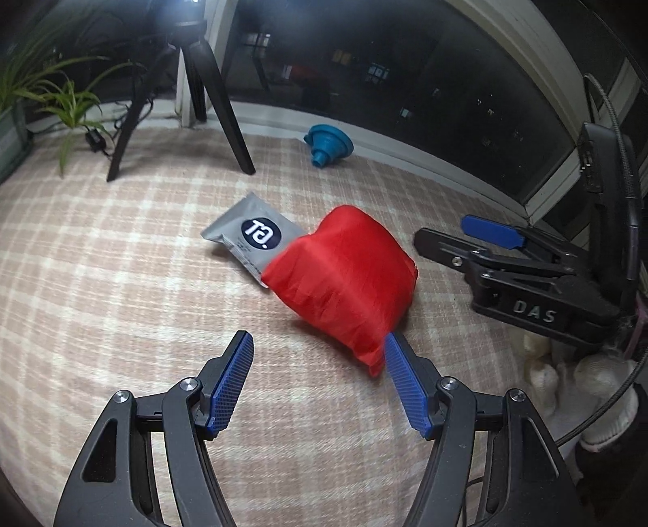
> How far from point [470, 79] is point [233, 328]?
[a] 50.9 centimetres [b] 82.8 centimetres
[a] 50.9 centimetres
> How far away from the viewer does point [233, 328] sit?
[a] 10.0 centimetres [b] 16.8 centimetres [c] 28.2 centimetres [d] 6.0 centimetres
[b] 16.8 centimetres
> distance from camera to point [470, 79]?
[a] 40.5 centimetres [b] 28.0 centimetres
[b] 28.0 centimetres
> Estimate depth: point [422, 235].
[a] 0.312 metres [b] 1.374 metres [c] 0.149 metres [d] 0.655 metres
[c] 0.149 metres
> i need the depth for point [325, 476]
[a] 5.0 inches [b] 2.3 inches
[a] 5.0 inches
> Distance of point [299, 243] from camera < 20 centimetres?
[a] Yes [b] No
[a] Yes
